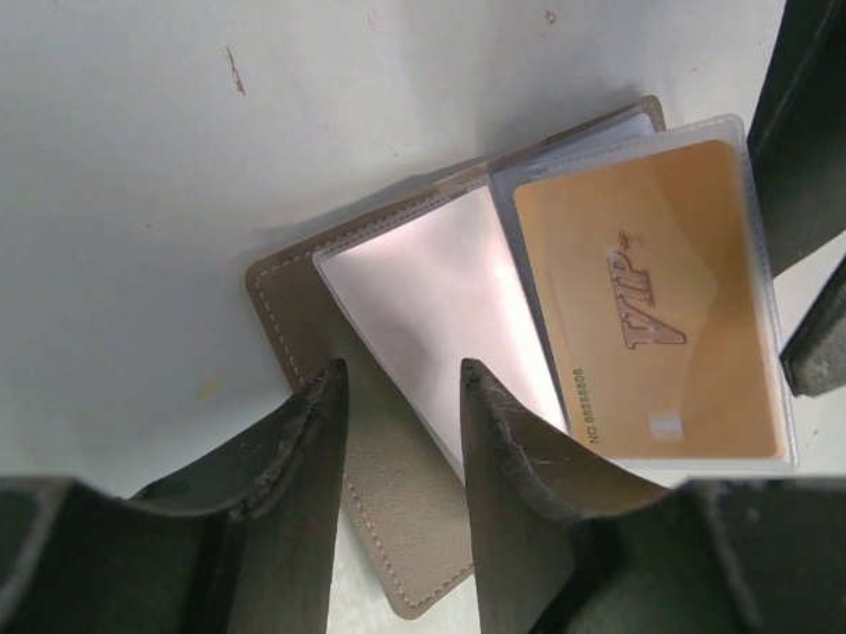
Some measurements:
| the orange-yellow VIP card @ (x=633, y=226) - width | 5.4 centimetres. |
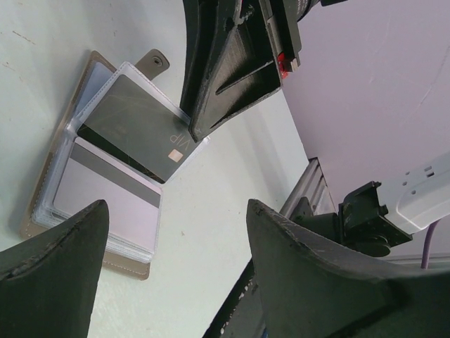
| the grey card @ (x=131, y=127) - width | 5.3 centimetres. |
